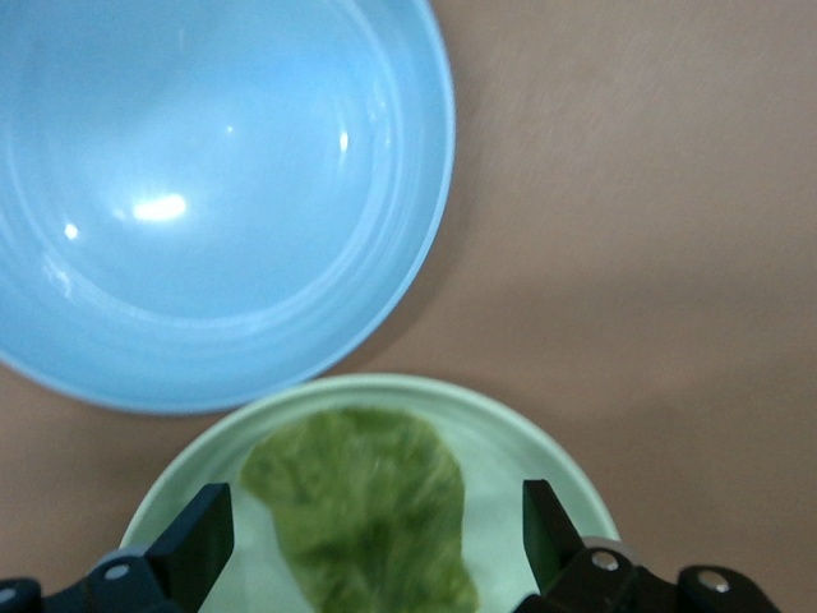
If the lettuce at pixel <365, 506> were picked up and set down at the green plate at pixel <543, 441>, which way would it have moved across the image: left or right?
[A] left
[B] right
[B]
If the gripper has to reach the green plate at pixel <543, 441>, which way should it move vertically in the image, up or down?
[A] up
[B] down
[A]
